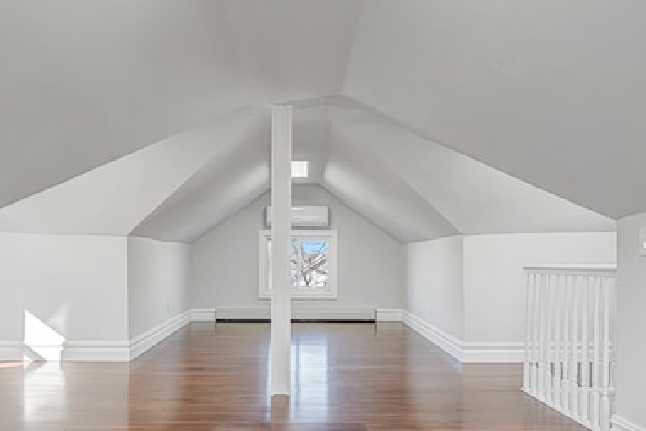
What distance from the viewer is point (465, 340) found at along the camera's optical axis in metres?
6.20

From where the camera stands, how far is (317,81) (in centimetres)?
429

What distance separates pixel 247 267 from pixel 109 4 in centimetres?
799

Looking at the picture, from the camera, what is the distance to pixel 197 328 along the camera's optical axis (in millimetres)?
9090

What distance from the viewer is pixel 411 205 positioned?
6.91 meters

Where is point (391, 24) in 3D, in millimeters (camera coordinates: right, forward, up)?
(327, 3110, 915)

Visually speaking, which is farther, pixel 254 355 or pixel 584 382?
pixel 254 355

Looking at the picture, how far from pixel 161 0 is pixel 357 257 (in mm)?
8002

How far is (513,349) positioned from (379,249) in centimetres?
441

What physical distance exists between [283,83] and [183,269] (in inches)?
225

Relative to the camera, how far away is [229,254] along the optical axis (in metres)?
10.2

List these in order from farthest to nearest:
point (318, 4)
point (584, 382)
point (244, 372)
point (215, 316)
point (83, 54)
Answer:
point (215, 316)
point (244, 372)
point (584, 382)
point (318, 4)
point (83, 54)

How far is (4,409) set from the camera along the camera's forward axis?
4.08m

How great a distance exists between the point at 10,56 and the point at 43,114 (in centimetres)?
61

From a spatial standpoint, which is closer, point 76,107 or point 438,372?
point 76,107

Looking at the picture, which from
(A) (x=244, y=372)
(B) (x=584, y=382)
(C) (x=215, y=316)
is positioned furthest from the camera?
(C) (x=215, y=316)

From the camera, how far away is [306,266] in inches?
413

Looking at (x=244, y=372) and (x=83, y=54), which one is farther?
(x=244, y=372)

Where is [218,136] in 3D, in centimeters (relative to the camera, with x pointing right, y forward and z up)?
(-90, 542, 68)

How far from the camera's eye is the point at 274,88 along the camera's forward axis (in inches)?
175

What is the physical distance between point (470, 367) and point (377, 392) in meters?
1.48

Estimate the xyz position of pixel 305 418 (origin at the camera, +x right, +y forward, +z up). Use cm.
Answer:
(-12, 396, -133)

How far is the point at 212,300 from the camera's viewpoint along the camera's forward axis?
33.2ft
